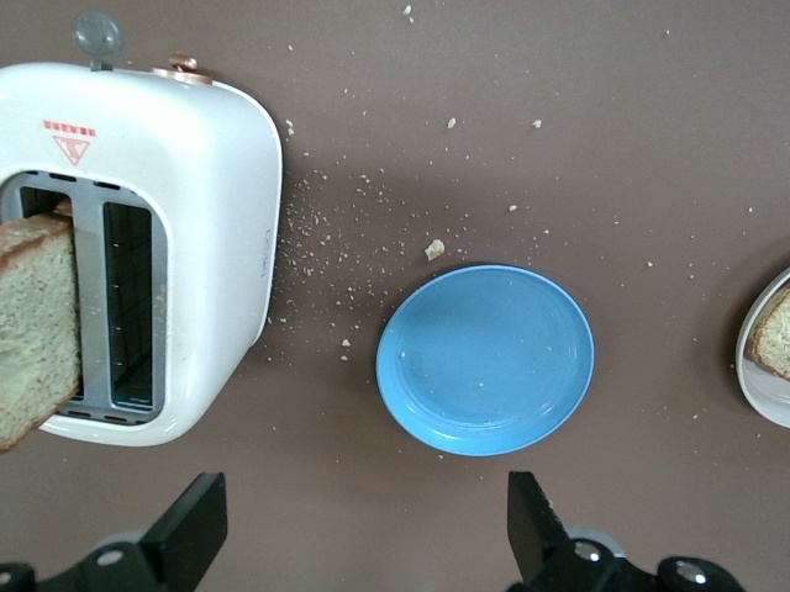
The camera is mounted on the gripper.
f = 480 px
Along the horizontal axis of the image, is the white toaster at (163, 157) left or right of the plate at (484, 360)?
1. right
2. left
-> 2
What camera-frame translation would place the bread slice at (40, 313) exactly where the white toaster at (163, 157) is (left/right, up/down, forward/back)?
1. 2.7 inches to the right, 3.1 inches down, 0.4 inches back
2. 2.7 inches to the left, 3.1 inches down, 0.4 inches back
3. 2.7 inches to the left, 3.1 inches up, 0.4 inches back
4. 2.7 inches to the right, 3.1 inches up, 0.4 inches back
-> 4
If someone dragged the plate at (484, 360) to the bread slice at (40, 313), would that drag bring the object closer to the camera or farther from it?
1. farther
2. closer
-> 2
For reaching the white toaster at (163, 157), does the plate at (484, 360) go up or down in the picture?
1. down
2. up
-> 2
